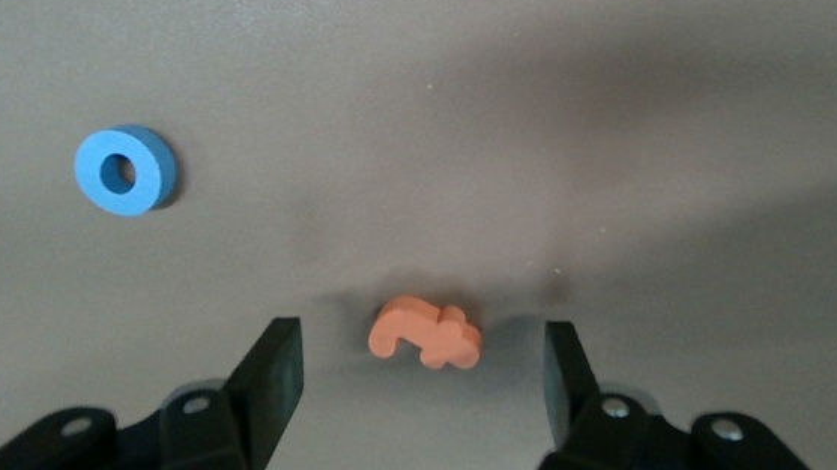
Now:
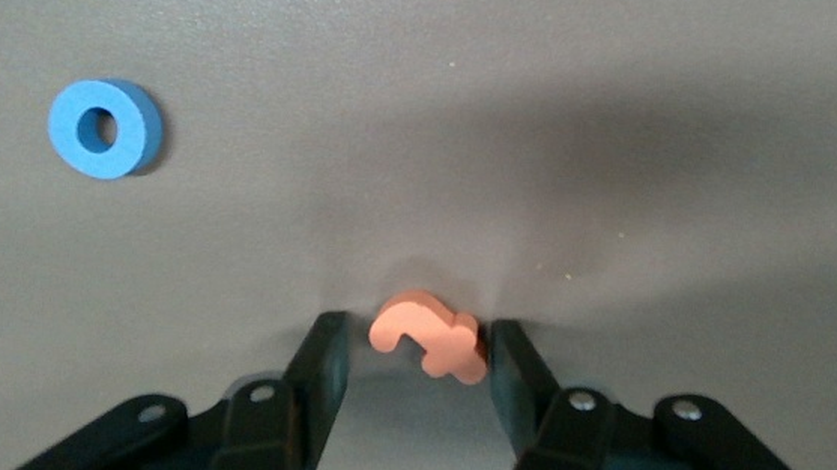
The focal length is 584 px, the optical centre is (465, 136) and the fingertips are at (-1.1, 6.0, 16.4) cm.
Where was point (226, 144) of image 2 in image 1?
[233, 175]
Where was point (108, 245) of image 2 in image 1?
[141, 272]
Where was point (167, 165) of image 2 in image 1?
[183, 199]
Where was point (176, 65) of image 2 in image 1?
[181, 107]
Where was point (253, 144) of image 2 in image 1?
[257, 173]
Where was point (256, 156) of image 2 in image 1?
[261, 184]
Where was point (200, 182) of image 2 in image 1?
[214, 210]
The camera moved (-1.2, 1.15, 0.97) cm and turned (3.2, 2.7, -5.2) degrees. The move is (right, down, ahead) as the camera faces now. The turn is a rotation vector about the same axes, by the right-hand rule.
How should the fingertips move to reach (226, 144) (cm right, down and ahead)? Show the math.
In image 1: (233, 175)
Lens distortion: small
With the camera's turn undone = (233, 175) rotated by (-3.2, -2.7, 5.2) degrees = (195, 186)
Parallax in y = 186 − 144 = 42 px
Pixels from centre = 186 − 136 = 50 px
Depth = (focal length × move down − pixels from centre × move ahead) / parallax = (584 × 1.15 − 50 × 0.97) / 42 = (671.6 − 48.5) / 42 = 623.1 / 42 = 14.8 cm
Right of the camera = (x − centre x) × depth / focal length = (226 − 465) × 14.8 / 584 = -6.1 cm
Down from the camera = (y − centre y) × depth / focal length = (144 − 136) × 14.8 / 584 = 0.2 cm
From the fingertips = (right, down, depth) − fingertips = (-6.1, 0.2, 14.8) − (-1.1, 6.0, 16.4) = (-5.0, -5.8, -1.6) cm
If I closed now, would that point be between the fingertips? no
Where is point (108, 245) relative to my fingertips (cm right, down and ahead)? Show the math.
In image 1: (141, 272)
Lens distortion: small
With the camera's turn undone = (141, 272) rotated by (-3.2, -2.7, 5.2) degrees = (86, 279)
Parallax in y = 279 − 245 = 34 px
Pixels from centre = 279 − 136 = 143 px
Depth = (focal length × move down − pixels from centre × move ahead) / parallax = (584 × 1.15 − 143 × 0.97) / 34 = (671.6 − 138.71) / 34 = 532.89 / 34 = 15.7 cm
Right of the camera = (x − centre x) × depth / focal length = (108 − 465) × 15.7 / 584 = -9.6 cm
Down from the camera = (y − centre y) × depth / focal length = (245 − 136) × 15.7 / 584 = 2.9 cm
From the fingertips = (right, down, depth) − fingertips = (-9.6, 2.9, 15.7) − (-1.1, 6.0, 16.4) = (-8.5, -3.1, -0.7) cm
If I closed now, would that point be between the fingertips? no
